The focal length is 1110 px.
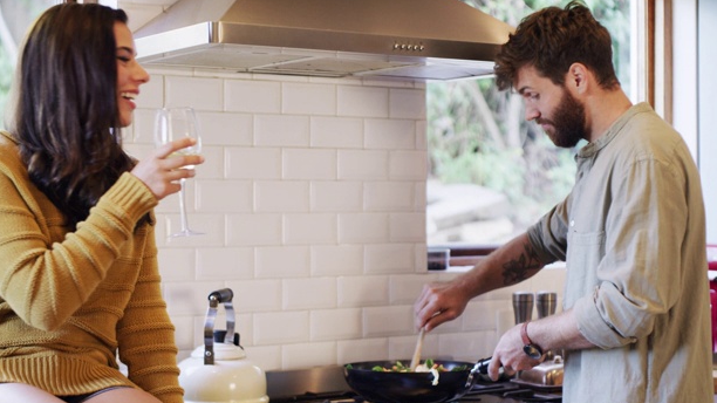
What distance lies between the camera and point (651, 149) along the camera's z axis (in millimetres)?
2606

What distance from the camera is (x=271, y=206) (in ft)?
11.8

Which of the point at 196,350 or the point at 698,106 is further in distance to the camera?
the point at 698,106

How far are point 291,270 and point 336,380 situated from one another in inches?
15.4

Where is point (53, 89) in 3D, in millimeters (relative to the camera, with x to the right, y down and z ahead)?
(-614, -225, 2245)

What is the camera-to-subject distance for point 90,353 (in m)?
2.27

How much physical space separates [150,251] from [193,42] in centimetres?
63

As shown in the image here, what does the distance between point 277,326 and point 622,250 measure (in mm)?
1384

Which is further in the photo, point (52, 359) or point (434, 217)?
point (434, 217)

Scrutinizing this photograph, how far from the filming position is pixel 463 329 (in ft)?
13.0

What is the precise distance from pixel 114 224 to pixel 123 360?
1.58 ft

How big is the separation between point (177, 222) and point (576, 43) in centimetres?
133

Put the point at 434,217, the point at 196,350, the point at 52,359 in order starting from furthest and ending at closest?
the point at 434,217
the point at 196,350
the point at 52,359

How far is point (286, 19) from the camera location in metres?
2.88

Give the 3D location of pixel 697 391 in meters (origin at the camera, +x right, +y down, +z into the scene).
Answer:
(0.81, 0.45, 2.66)

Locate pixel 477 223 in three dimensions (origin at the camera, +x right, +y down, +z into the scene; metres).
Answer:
(0.46, 0.08, 4.28)

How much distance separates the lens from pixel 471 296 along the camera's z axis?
343cm

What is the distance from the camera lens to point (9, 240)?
2.09m

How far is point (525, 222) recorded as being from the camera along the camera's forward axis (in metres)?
4.37

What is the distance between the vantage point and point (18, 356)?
7.16ft

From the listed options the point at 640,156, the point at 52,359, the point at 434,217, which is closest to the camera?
the point at 52,359

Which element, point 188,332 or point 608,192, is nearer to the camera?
point 608,192

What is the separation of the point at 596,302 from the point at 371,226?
1.30m
